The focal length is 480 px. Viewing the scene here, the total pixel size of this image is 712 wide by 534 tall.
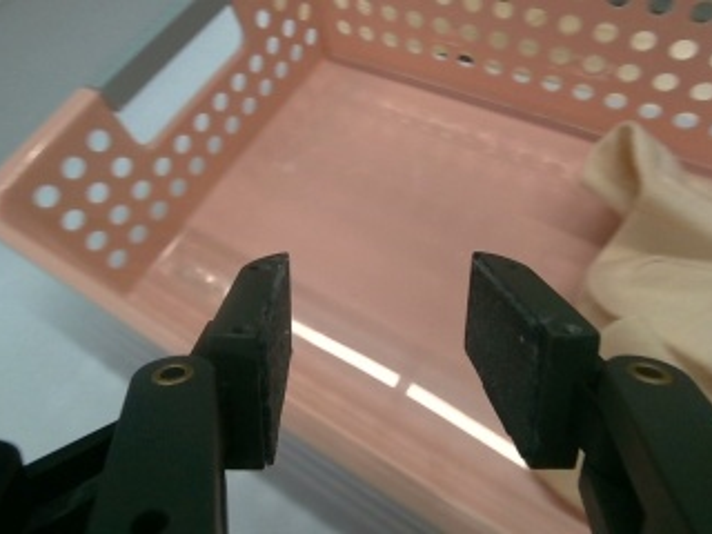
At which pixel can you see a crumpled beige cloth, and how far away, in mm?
[693,268], 175 mm

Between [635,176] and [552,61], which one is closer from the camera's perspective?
[635,176]

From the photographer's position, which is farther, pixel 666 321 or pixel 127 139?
pixel 127 139

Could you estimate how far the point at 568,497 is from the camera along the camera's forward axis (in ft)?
0.554

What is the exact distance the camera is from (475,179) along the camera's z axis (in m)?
0.242

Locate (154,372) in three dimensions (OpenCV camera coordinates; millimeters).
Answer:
(-29, 15, 69)

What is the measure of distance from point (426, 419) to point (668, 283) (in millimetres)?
101

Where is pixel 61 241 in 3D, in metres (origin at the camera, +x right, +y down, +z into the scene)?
(-0.119, -0.010, 0.190)

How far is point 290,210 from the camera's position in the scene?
247 mm

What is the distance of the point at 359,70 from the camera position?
288mm

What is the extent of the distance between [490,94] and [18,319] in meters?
0.271

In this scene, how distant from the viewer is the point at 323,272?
0.228 m

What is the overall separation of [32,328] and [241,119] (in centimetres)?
15.0

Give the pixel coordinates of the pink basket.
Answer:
(239, 123)

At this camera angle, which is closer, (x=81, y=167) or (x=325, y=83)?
(x=81, y=167)

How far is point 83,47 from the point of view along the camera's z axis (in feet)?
0.951

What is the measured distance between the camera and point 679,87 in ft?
0.680

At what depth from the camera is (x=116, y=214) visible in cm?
21.0

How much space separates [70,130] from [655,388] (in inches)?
7.87
